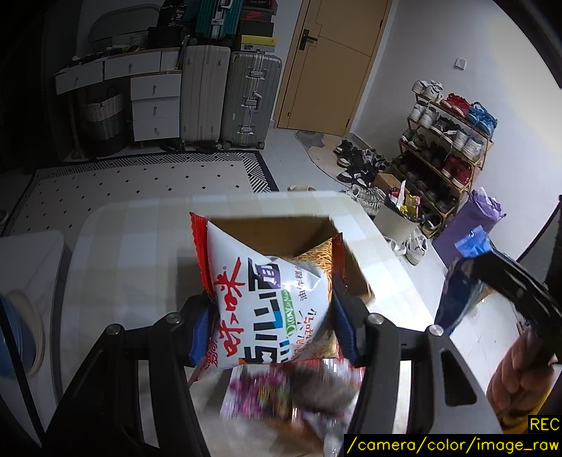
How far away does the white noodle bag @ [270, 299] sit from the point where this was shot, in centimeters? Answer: 8.6 cm
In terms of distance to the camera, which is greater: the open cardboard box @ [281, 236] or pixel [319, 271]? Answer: The open cardboard box @ [281, 236]
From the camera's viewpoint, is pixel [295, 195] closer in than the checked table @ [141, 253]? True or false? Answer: False
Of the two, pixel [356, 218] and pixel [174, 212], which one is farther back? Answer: Pixel [356, 218]
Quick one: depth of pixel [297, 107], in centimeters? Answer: 246.6 cm
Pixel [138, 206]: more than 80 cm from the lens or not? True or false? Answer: False
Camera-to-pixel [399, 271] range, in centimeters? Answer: 50.4 cm
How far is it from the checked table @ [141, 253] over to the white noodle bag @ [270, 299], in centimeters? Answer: 41.3 cm
